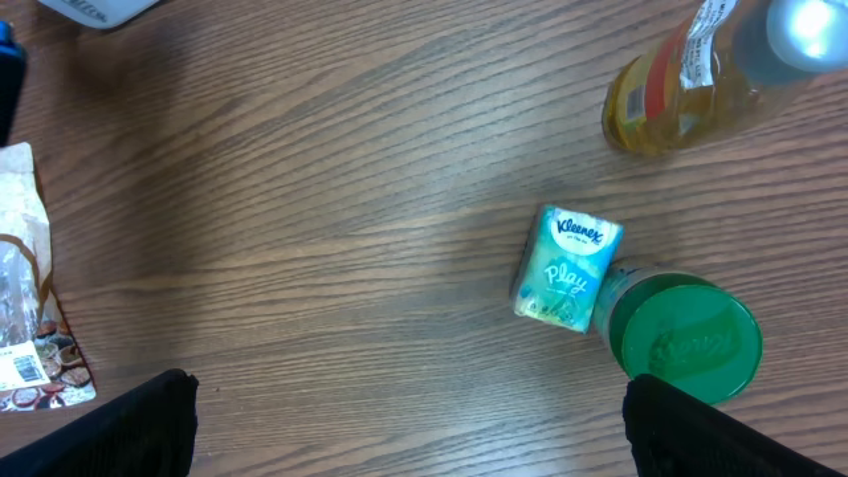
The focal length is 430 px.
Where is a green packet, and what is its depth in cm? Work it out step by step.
Position in the image: (573, 243)
Edge pixels: (546, 320), (583, 214)
Span in the image = √((583 - 546)² + (320 - 214)²) = 112 px
True span ≈ 7.2 cm
Distance from the camera = focal length × true span / span in the image = 430 × 7.2 / 112 = 27.6 cm
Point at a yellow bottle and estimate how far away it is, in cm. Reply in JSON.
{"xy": [737, 60], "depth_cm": 14.5}
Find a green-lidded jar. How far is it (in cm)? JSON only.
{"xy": [679, 330], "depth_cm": 21.3}
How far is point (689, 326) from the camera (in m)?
0.212
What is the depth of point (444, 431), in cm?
33.0
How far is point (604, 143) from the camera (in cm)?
28.5
